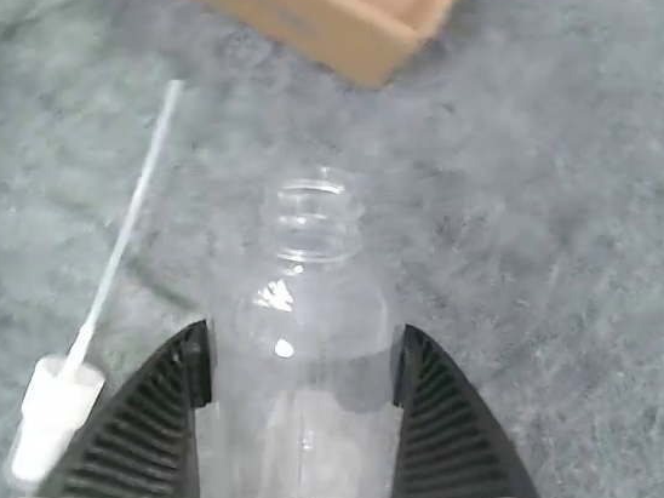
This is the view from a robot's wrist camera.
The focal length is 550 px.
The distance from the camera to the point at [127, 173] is 20.3cm.
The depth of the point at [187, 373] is 11.5cm.
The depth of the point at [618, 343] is 23.7cm.
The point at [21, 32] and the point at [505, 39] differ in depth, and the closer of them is the point at [21, 32].
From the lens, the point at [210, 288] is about 20.8cm away.
